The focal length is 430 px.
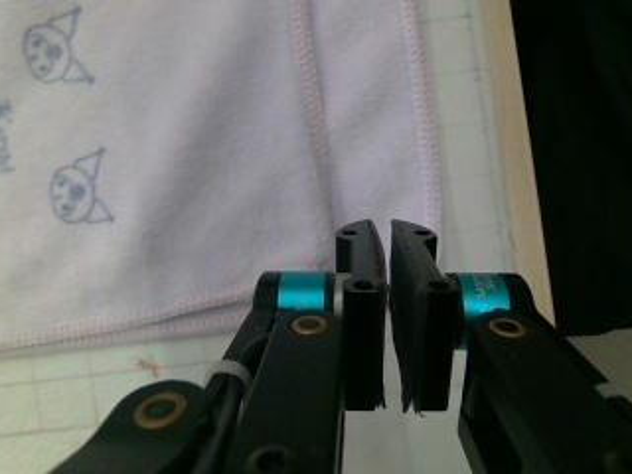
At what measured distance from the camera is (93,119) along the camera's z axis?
0.565ft

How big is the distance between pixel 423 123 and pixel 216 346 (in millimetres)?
117

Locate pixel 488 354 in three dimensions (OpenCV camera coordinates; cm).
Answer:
(2.7, 1.8, 6.5)

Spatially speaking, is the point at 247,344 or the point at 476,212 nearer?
the point at 247,344

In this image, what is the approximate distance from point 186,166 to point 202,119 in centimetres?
1.9

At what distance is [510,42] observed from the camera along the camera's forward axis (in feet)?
0.512

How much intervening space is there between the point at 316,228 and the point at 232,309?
4.6 centimetres

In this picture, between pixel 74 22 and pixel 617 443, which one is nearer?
pixel 617 443

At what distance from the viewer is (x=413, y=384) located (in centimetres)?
8.2

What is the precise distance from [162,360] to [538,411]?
0.493 feet

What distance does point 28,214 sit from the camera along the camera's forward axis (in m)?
0.176

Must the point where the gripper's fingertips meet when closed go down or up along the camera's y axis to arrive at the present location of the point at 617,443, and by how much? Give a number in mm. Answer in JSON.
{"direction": "down", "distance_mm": 17}

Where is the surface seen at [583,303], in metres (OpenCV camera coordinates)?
(0.169, 0.042, 0.260)

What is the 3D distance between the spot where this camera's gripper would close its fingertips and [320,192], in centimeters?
5.8

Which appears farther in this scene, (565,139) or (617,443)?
(565,139)

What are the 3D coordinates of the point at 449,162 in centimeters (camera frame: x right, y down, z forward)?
(5.0, -2.8, 15.9)

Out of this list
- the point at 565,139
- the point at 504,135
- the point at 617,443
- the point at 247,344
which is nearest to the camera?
the point at 617,443

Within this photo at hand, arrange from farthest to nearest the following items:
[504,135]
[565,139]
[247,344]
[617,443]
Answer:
1. [565,139]
2. [504,135]
3. [247,344]
4. [617,443]

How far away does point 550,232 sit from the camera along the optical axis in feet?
0.804

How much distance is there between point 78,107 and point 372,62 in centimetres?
11.6

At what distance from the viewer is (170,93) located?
169 millimetres

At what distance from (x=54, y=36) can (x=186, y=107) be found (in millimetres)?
60

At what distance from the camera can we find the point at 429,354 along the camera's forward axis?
0.079 m

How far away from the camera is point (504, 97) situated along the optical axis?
156 mm

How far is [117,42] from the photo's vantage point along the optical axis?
0.560 ft

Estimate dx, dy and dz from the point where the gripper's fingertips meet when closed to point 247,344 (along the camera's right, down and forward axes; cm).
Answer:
(-2.8, 1.2, -3.6)

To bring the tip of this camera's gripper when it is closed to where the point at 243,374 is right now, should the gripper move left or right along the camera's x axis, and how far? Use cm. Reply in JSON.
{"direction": "left", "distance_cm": 2.8}
